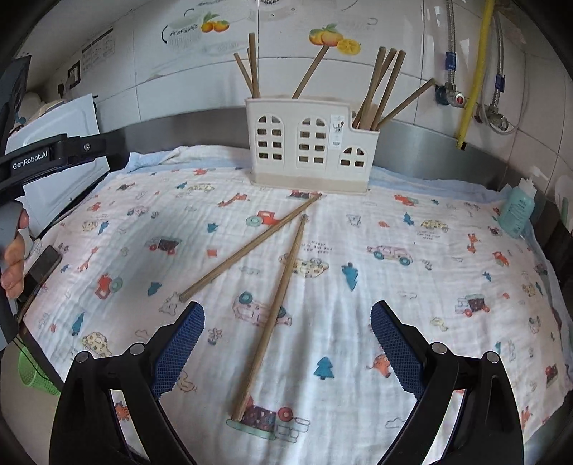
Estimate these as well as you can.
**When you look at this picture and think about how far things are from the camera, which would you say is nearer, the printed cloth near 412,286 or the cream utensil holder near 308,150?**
The printed cloth, I think.

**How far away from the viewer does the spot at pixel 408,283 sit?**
Somewhere near 20.4 cm.

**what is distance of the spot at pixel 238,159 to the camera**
I'd estimate 41.8 cm.

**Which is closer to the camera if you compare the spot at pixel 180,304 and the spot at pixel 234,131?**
The spot at pixel 180,304 is nearer the lens.

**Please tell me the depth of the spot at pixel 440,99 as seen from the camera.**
The camera is 29.5 cm from the spot at pixel 440,99.

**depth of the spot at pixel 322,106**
24.4 cm.

